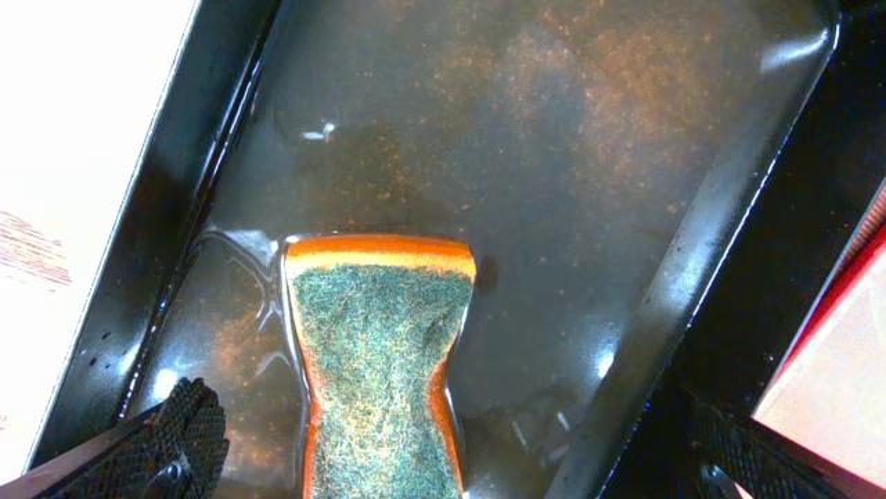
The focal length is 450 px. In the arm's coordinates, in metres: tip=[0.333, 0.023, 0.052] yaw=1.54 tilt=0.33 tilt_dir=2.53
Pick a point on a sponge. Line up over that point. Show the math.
Sponge: pixel (380, 286)
Going straight down, the gripper lands at: (417, 346)
Gap right in the image: about -0.011 m
Gap up in the image: about 0.019 m
Image right, in the arm's axes = (cos(yaw), sin(yaw)) = (cos(1.54), sin(1.54)) = (0.031, 1.000)
Image up, in the arm's axes = (-sin(yaw), cos(yaw)) = (-1.000, 0.031)
Move = gap right * image right + gap up * image up = -0.011 * (0.031, 1.000) + 0.019 * (-1.000, 0.031) = (-0.019, -0.010) m
Goal = tip + move = (0.333, 0.023) + (-0.019, -0.010) = (0.314, 0.013) m
Distance to move = sqrt((-0.019)^2 + (-0.010)^2) = 0.021 m
Lined up before moving (within 0.02 m)? 0.021 >= 0.02, so no
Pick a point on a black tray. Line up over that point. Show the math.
Black tray: pixel (555, 130)
Going straight down, the gripper lands at: (417, 346)
Gap right in the image: about 0.048 m
Gap up in the image: about 0.064 m
Image right, in the arm's axes = (cos(yaw), sin(yaw)) = (cos(1.54), sin(1.54)) = (0.031, 1.000)
Image up, in the arm's axes = (-sin(yaw), cos(yaw)) = (-1.000, 0.031)
Move = gap right * image right + gap up * image up = 0.048 * (0.031, 1.000) + 0.064 * (-1.000, 0.031) = (-0.063, 0.050) m
Goal = tip + move = (0.333, 0.023) + (-0.063, 0.050) = (0.270, 0.073) m
Distance to move = sqrt((-0.063)^2 + 0.050^2) = 0.080 m
Lined up before moving (within 0.02 m)? 0.080 >= 0.02, so no
